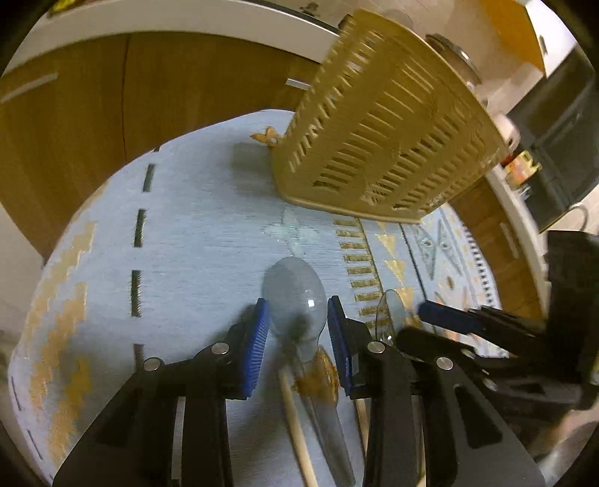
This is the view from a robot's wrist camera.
**Question:** is the spot at (158, 400) more distant from the lens than the spot at (377, 307)
True or false?
**Answer:** False

**Question:** Between the spot at (373, 342) and the spot at (174, 299), which is further from where the shot was taken? Answer in a sentence.
**Answer:** Depth comparison of the spot at (174, 299) and the spot at (373, 342): the farther is the spot at (174, 299).

**Question:** Is the spot at (123, 270) nearer the camera than the spot at (314, 108), or is it the reverse? Answer in a sentence.
**Answer:** Measured from the camera, the closer of the spot at (123, 270) and the spot at (314, 108) is the spot at (123, 270).

**Question:** Tell me the distance from the viewpoint to the spot at (142, 224). Answer in a sentence.
**Answer:** The spot at (142, 224) has a depth from the camera of 11.7 cm.

**Question:** In three-dimensional space, how far apart are the spot at (373, 342) and the spot at (314, 108)? Answer in a sentence.
**Answer:** The spot at (373, 342) and the spot at (314, 108) are 13.6 cm apart.

**Question:** How far does the spot at (123, 270) sit from the spot at (174, 299)? Answer in a sentence.
**Answer:** Measured in 3D, the distance from the spot at (174, 299) to the spot at (123, 270) is 3.5 cm.

